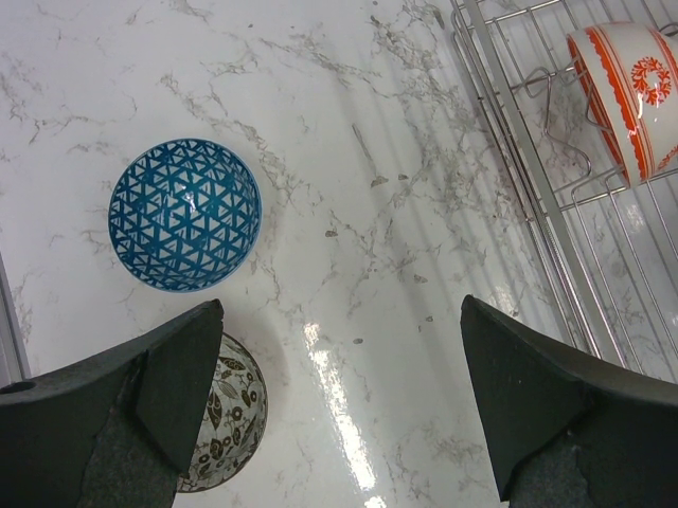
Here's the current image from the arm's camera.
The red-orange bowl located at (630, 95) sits 23.1 cm from the camera.
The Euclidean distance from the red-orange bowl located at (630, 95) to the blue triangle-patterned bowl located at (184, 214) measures 32.9 cm.
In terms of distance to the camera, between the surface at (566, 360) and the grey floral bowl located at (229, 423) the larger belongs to the grey floral bowl located at (229, 423).
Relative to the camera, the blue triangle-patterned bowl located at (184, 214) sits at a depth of 35.7 cm.
